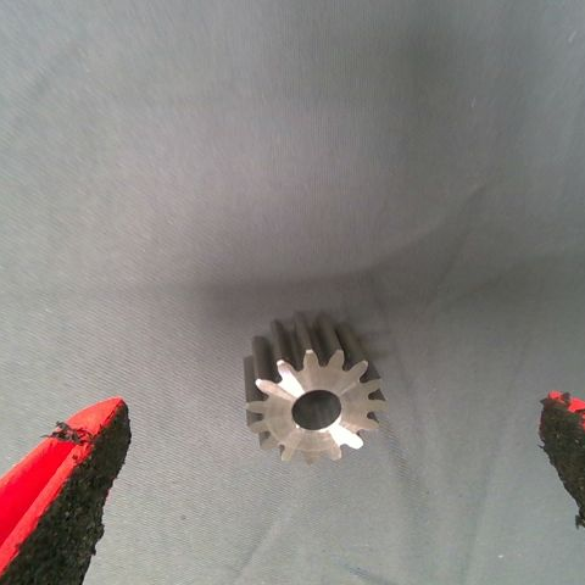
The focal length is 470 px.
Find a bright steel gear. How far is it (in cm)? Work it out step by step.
Position in the image: (313, 395)
Edge pixels: (246, 389), (379, 386)
Span in pixels = √((379 − 246)² + (389 − 386)²) = 133 px
Actual span ≈ 4.1 cm
Depth = focal length × actual span ÷ span in pixels = 470 × 4.1 ÷ 133 = 14.5 cm
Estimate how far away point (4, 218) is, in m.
0.14
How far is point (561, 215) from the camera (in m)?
0.16
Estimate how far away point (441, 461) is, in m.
0.19
